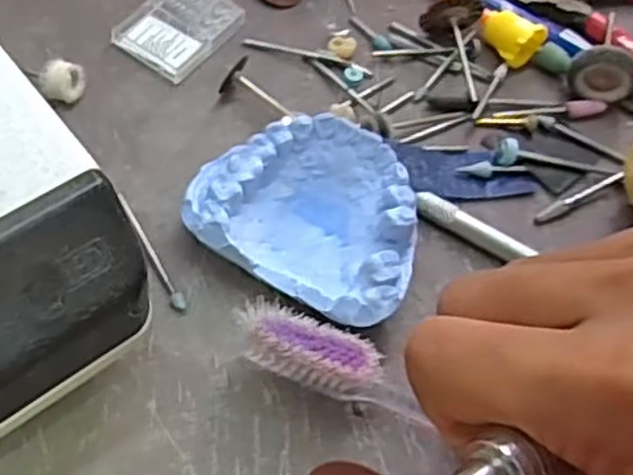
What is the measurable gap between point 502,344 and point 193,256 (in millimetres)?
117

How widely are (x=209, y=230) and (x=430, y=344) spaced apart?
0.086 meters

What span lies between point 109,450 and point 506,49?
0.697 feet

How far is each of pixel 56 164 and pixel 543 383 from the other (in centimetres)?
11.2

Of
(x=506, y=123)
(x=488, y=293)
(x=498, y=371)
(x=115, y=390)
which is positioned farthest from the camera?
(x=506, y=123)

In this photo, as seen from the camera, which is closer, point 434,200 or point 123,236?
point 123,236

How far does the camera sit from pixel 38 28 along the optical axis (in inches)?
11.28

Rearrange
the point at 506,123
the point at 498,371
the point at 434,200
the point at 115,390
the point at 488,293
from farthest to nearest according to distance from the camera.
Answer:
the point at 506,123
the point at 434,200
the point at 115,390
the point at 488,293
the point at 498,371

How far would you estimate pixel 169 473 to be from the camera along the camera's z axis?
218 millimetres

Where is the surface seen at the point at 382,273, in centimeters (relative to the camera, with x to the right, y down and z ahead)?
(1.8, 1.0, 23.4)

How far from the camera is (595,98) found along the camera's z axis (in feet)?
1.048

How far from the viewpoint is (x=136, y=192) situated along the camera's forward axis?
25.9 cm

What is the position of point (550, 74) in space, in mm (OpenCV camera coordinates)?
(91, -65, 328)

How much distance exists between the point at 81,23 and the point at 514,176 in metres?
0.172

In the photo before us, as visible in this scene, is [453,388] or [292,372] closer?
[453,388]

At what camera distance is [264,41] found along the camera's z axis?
30.8cm

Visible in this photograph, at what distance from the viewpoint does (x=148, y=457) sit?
218 millimetres

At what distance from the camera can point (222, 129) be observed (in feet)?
0.916

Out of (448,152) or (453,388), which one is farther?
(448,152)

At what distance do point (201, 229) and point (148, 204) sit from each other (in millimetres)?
32

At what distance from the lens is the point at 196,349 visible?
0.237m

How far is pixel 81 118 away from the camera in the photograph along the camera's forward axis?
0.269m

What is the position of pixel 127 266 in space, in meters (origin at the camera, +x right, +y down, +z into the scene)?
(-0.045, 0.007, 0.186)
